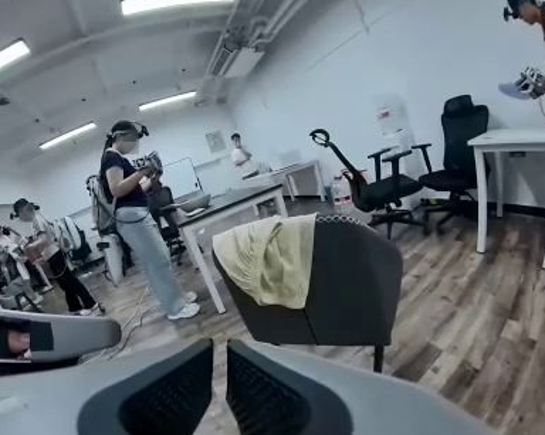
Where along the depth axis is the point at (352,233), counting from the camera, in meters?
Approximately 0.34 metres.
ok so the point at (87,169) and the point at (132,340), which one is further away from the camera in this shot
The point at (87,169).
From where this photo was taken, how far away is the point at (244,67), in meters?
Approximately 3.69 metres.
For the point at (236,255) and the point at (77,167), whose distance to the camera is larger?
The point at (77,167).
